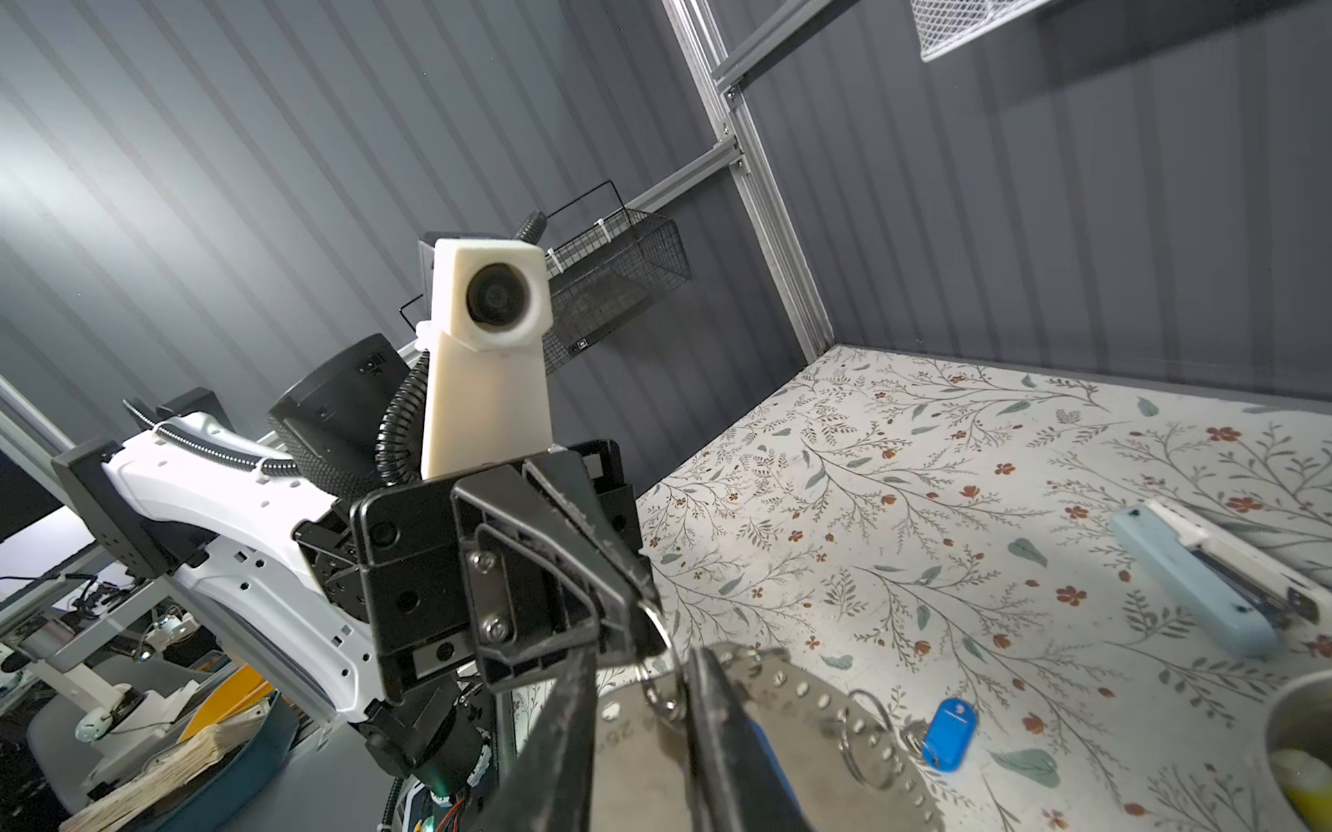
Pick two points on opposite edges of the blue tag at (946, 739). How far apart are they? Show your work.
Actual size ≈ 4.7 cm
Edge pixels: (934, 768), (964, 701)
Apparent size = √((964 − 934)² + (768 − 701)²) = 73 px
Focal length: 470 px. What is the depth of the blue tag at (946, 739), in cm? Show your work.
Distance from the camera = focal length × actual size / apparent size = 470 × 4.7 / 73 = 30.3 cm
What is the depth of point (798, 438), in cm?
68.5
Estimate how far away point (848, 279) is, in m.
0.779
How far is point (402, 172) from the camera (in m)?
0.651
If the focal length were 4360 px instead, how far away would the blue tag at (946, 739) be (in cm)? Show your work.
Distance from the camera = focal length × actual size / apparent size = 4360 × 4.7 / 73 = 280.7 cm
